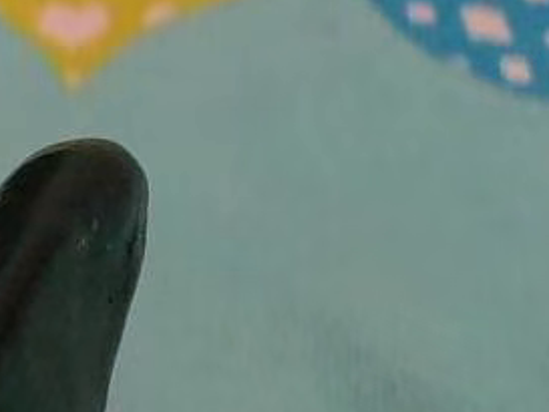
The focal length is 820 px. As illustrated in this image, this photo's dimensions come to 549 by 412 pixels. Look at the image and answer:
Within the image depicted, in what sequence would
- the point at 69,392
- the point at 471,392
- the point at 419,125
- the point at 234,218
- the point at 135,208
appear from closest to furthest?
the point at 69,392 → the point at 135,208 → the point at 471,392 → the point at 234,218 → the point at 419,125

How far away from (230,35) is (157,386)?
0.389 ft

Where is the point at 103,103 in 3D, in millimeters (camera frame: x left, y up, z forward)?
(46, 28, 225)

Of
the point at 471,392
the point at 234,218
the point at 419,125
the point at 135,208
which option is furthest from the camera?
the point at 419,125

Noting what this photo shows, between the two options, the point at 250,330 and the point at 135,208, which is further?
the point at 250,330

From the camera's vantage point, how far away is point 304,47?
0.253 metres

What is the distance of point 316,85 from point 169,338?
9.5 cm

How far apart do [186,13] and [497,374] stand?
0.474ft

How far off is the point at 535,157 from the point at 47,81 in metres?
0.140

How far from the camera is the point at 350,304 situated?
191 millimetres

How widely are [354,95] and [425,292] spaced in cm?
7.1

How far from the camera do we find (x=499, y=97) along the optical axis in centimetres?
25.1

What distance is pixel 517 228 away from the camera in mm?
215

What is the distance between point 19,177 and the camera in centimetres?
9.0

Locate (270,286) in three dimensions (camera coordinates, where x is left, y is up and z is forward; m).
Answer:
(0.001, -0.018, 0.193)

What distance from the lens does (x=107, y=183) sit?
9.1cm

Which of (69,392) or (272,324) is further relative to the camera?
(272,324)

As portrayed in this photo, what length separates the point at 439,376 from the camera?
0.593 ft

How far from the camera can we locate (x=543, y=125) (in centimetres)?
24.6

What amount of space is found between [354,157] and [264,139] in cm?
2.5

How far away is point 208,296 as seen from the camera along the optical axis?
18.9 centimetres

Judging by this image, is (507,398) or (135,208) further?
(507,398)

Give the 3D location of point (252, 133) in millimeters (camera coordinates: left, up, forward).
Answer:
(6, 20, 225)
